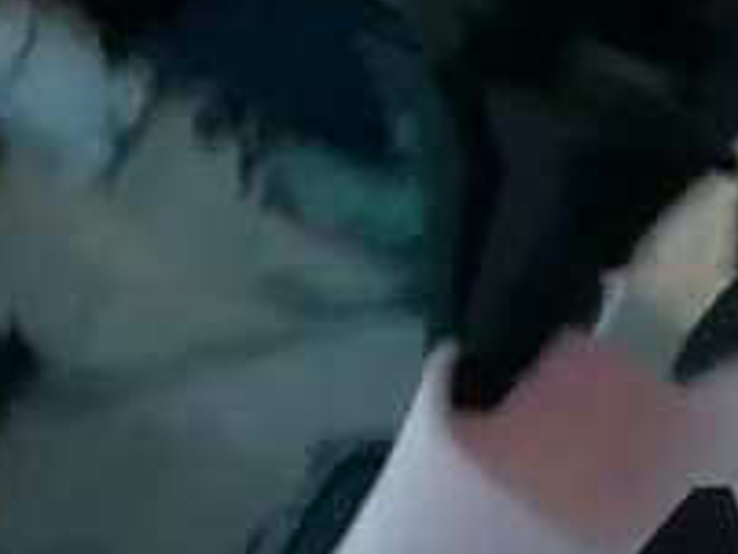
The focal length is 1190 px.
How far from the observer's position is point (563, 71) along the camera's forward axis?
234 millimetres

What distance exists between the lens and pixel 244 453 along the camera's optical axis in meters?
3.226

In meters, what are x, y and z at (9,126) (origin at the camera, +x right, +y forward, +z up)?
(-1.177, 4.503, 0.503)

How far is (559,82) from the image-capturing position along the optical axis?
235 millimetres

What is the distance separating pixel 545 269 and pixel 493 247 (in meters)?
0.013

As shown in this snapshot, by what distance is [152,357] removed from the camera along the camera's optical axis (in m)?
4.240

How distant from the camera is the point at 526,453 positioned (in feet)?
0.808

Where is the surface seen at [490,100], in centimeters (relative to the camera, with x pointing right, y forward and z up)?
(2.5, 24.5, 3.6)

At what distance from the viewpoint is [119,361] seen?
4.441 metres

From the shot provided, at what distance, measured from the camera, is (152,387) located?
406.1 cm

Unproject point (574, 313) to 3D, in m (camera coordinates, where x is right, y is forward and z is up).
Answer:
(0.044, 0.251, -0.008)

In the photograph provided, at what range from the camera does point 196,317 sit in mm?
4167

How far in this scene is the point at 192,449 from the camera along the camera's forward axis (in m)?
3.523

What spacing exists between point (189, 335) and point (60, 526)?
0.702 meters
